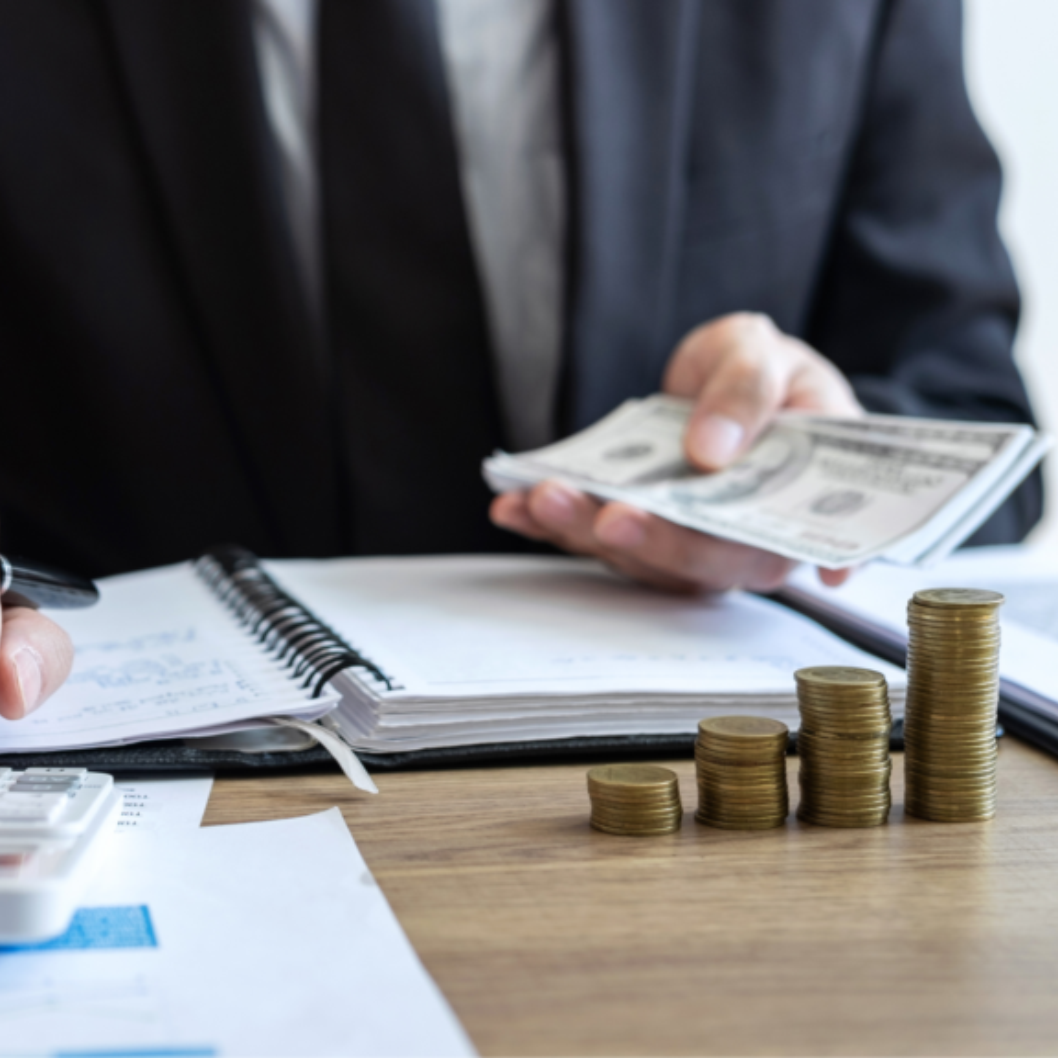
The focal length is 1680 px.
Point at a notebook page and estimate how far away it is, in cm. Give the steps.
Pixel: (557, 629)
Edge pixels: (274, 579), (895, 675)
Size in pixels = sqrt((895 - 274)^2 + (675 - 579)^2) = 628 px
Real size ≈ 17.5 cm
Depth = focal length * real size / size in pixels = 1680 * 17.5 / 628 = 46.8 cm
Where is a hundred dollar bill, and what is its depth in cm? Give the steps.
Pixel: (799, 480)
Edge pixels: (483, 463), (1014, 485)
Size in pixels = sqrt((1014 - 483)^2 + (485 - 463)^2) = 531 px
Real size ≈ 16.2 cm
Depth = focal length * real size / size in pixels = 1680 * 16.2 / 531 = 51.3 cm
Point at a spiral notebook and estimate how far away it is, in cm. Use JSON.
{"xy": [379, 662], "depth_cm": 42.1}
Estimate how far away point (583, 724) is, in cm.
40.5
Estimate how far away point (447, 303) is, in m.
0.693
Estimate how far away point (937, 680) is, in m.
0.360
